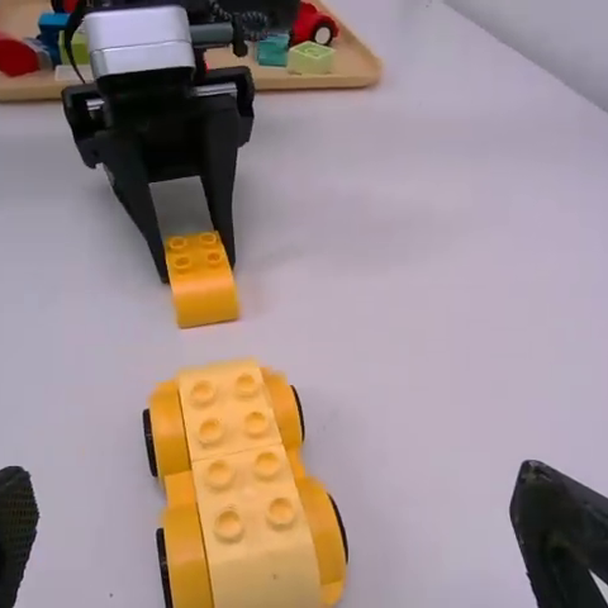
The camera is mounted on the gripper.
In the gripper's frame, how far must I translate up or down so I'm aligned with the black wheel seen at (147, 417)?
5 cm down
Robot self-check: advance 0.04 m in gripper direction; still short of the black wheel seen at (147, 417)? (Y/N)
Y
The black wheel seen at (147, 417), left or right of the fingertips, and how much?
5 cm to the left
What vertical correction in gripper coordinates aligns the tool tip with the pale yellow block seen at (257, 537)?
5 cm down
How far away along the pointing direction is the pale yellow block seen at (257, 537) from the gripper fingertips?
3 cm
